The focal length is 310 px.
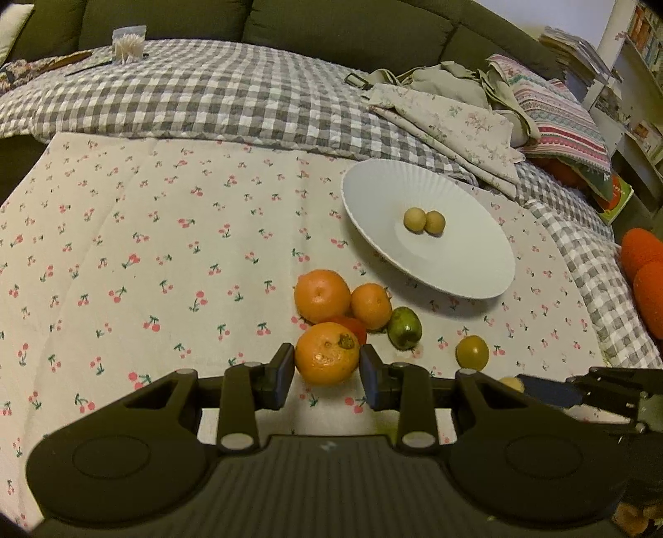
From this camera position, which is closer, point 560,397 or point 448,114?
point 560,397

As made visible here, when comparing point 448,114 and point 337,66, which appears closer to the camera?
point 448,114

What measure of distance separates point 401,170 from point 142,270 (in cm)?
31.8

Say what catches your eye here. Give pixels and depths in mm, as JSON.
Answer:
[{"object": "green fruit", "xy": [404, 333], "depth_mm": 234}, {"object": "yellow-green fruit", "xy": [471, 352], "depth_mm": 235}, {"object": "bumpy stemmed orange mandarin", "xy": [327, 352], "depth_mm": 140}, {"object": "white fluted plate", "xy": [373, 194], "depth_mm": 337}, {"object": "cherry-print cloth", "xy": [124, 257], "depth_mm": 227}]

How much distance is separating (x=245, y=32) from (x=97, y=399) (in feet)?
3.083

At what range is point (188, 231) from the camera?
265mm

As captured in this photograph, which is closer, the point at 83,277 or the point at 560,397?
the point at 560,397

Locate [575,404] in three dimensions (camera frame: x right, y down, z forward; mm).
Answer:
(171, 87, 147)

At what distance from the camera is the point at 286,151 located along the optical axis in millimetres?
389

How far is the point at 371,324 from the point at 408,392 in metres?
0.151

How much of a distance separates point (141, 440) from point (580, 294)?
20.44 inches

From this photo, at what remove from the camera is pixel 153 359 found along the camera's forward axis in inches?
7.25

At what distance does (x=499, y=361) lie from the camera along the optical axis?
0.848 feet

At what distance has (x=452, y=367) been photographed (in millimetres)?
242

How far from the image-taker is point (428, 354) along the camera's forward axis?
9.70 inches

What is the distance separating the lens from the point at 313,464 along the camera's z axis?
0.175 feet

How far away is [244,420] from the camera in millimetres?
70

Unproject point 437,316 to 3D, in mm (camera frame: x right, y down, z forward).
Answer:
(104, 36, 277)
